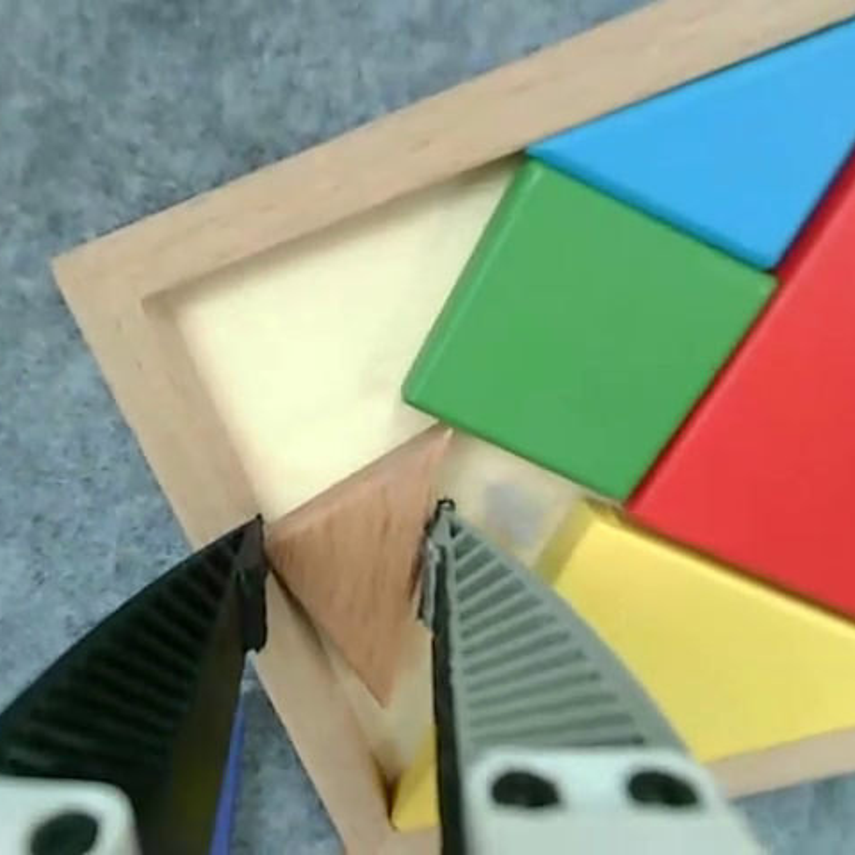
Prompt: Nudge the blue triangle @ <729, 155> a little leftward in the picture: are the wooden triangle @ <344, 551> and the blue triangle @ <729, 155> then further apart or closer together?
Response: closer together

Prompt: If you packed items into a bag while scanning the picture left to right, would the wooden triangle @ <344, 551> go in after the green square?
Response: no

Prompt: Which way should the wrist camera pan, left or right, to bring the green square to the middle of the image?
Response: right

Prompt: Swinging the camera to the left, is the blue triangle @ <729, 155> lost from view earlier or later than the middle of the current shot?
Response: earlier

